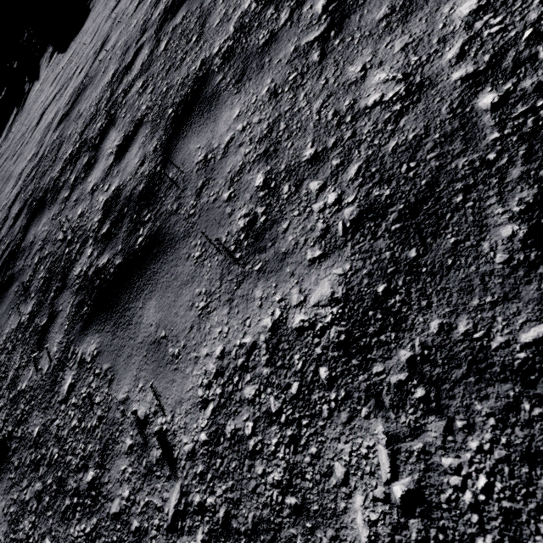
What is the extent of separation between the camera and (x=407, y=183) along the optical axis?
1.14 metres

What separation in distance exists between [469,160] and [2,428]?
4.60m

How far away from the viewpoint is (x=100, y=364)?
7.02 feet

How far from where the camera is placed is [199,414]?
1.43 m

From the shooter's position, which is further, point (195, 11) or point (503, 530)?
point (195, 11)

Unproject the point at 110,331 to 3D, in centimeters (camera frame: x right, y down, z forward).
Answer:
(-130, 48, 220)

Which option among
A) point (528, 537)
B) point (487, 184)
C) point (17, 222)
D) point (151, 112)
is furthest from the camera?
point (17, 222)

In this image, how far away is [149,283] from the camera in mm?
2078

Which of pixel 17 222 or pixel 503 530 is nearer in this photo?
pixel 503 530

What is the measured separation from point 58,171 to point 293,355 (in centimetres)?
570

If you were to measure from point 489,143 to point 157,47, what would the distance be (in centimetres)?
441

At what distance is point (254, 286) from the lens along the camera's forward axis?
1.47 m

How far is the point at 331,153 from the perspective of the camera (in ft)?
4.68

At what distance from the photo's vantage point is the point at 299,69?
70.4 inches

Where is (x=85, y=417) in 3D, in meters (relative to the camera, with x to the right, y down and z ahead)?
(-1.40, 1.10, 2.04)

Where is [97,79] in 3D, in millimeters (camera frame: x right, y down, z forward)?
(-3384, -3730, 5270)

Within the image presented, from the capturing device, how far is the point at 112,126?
150 inches

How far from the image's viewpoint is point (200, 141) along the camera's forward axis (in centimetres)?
228

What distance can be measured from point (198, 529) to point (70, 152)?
5748mm

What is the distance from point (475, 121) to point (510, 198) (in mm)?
360

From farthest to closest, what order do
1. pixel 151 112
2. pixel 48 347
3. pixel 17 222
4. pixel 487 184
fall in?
1. pixel 17 222
2. pixel 151 112
3. pixel 48 347
4. pixel 487 184

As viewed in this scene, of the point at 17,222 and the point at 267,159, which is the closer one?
the point at 267,159

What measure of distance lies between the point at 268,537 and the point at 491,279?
126 cm
